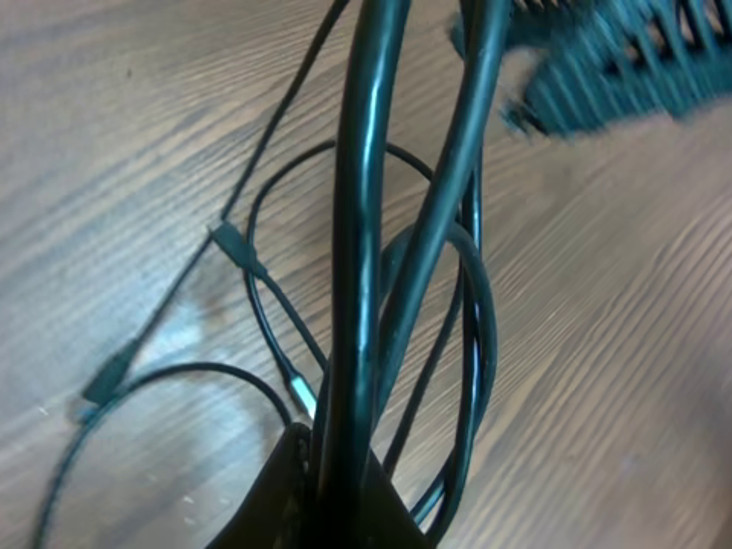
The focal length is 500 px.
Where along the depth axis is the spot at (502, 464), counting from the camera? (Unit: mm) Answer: Around 337 millimeters.
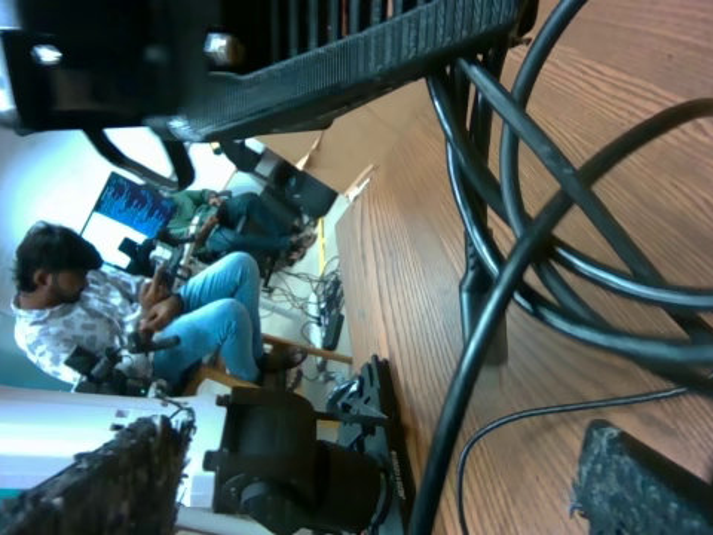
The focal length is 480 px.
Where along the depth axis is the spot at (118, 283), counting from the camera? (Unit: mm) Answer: Around 1740 millimeters.
